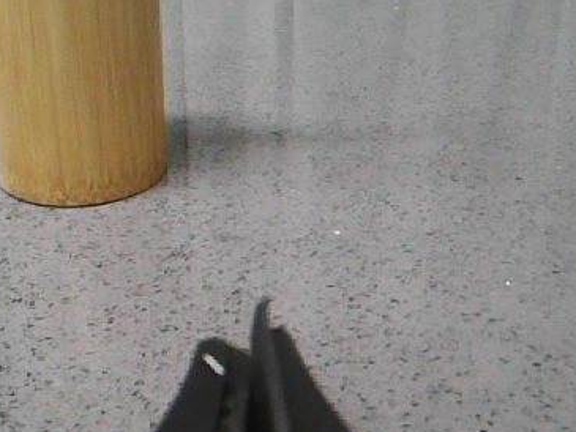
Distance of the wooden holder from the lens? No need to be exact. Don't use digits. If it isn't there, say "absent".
three hundred six millimetres

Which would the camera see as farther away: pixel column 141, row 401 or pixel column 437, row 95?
pixel column 437, row 95

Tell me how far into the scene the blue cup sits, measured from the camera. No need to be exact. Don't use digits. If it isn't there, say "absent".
absent

